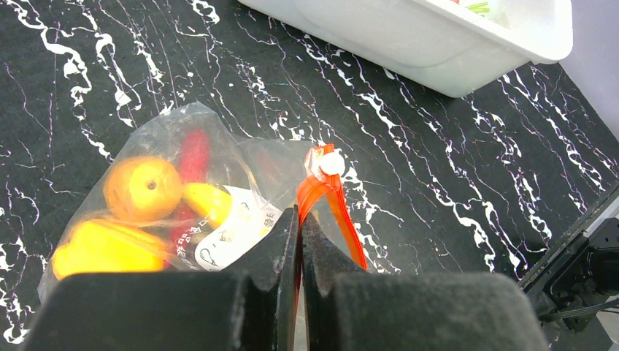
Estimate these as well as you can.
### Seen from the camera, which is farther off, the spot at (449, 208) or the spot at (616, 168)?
spot at (616, 168)

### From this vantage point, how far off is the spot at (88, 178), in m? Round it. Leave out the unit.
0.31

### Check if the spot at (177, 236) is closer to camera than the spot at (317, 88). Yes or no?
yes

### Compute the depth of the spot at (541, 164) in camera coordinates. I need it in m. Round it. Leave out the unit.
0.49

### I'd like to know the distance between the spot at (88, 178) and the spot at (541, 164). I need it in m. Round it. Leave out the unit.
0.62

